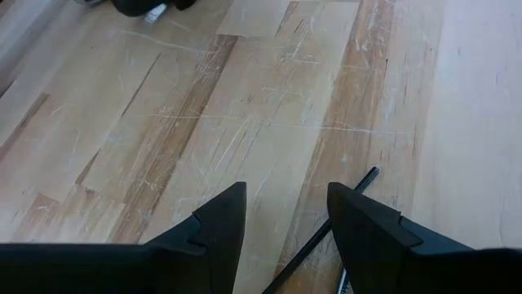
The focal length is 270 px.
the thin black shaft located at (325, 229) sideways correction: 16 millimetres right
